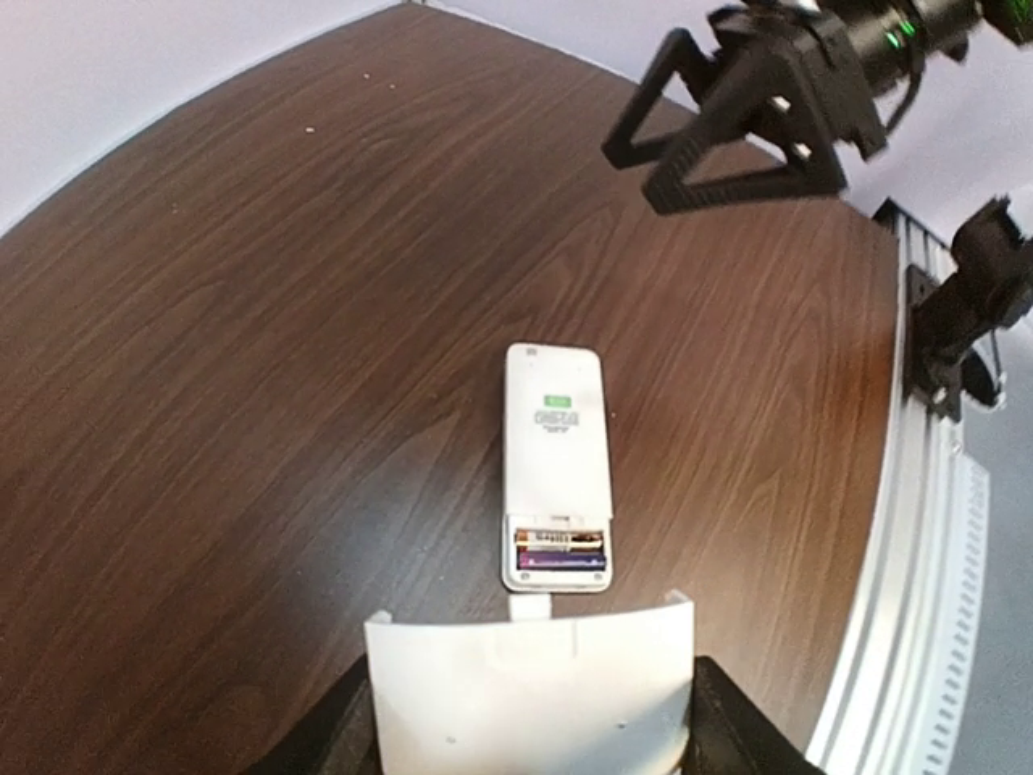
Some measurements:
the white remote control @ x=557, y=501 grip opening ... 5.5 cm
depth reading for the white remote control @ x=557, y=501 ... 26.7 cm
